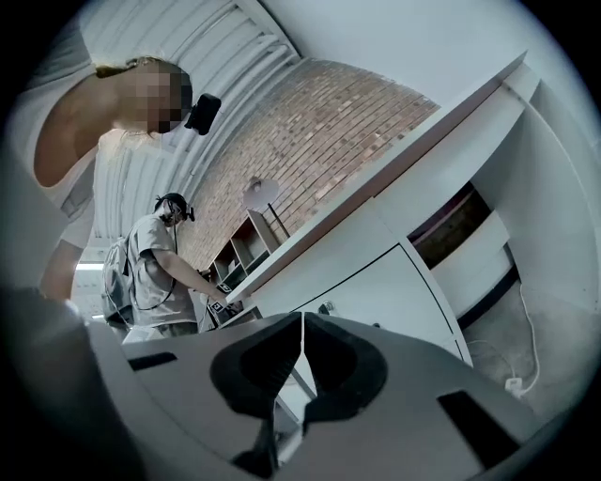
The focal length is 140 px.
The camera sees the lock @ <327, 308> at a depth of 0.216 m.
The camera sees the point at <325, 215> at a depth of 0.170 m.
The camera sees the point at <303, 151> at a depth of 0.893 m.
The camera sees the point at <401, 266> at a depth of 0.176 m.
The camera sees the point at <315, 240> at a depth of 0.233 m.
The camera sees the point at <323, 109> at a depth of 0.829 m.
